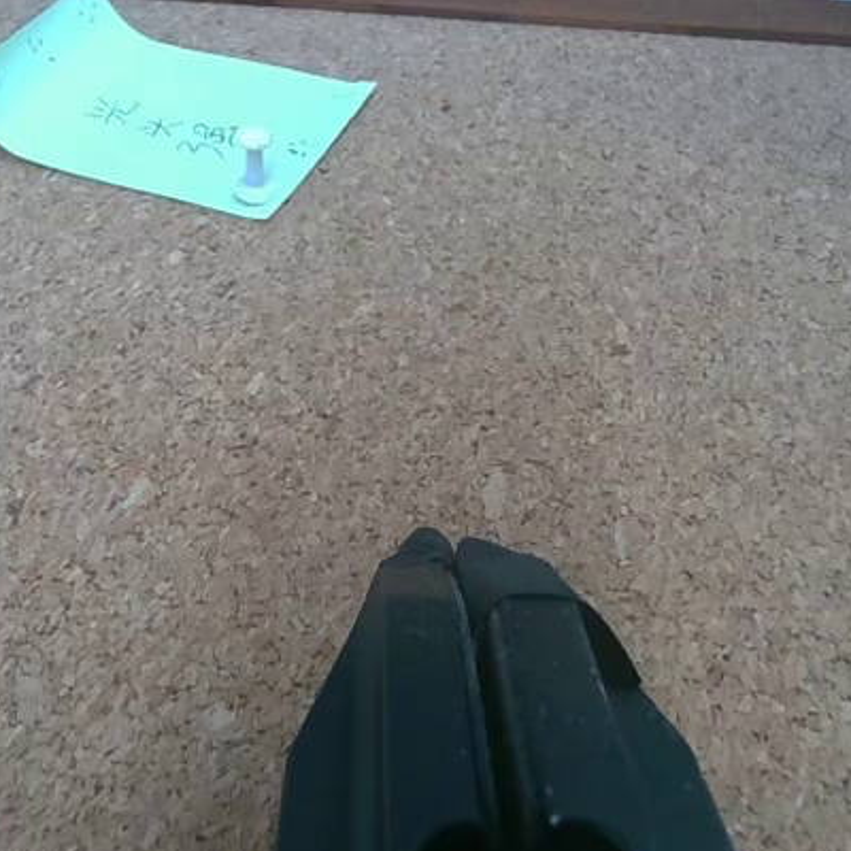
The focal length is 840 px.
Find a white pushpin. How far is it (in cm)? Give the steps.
Pixel: (252, 139)
Endpoints: (253, 128), (253, 205)
Size in the image = 205 - 128 = 77 px
Physical size: about 1.3 cm
Distance = focal length * physical size / size in the image = 840 * 1.3 / 77 = 14.2 cm
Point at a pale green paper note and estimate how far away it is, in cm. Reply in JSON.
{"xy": [81, 96], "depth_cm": 18.0}
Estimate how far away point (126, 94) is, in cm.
18.0
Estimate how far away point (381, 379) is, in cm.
12.7
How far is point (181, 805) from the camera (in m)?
0.090
